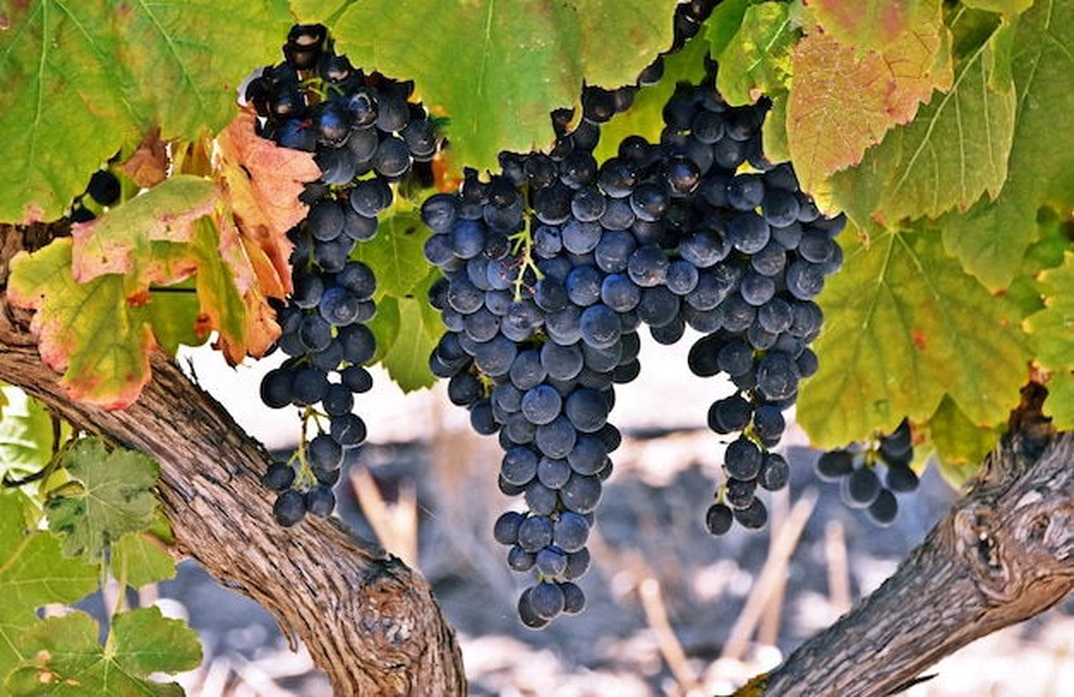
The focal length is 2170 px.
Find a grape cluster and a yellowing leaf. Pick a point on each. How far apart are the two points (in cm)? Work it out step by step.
Grape cluster: pixel (608, 284), depth ≈ 77.0 cm
Yellowing leaf: pixel (910, 342), depth ≈ 98.7 cm
Gap in the image plane ≈ 14.6 cm
Depth gap = 98.7 − 77.0 = 21.7 cm
Straight-line distance = √(gap in the image plane² + depth gap²) = √(14.6² + 21.7²) = 26.2 cm
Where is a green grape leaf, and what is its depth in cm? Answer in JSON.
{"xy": [129, 292], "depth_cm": 80.0}
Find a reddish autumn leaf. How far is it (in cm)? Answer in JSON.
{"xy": [265, 187], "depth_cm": 76.1}
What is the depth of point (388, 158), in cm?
77.4
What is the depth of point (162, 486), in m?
0.85
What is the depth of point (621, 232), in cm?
77.4
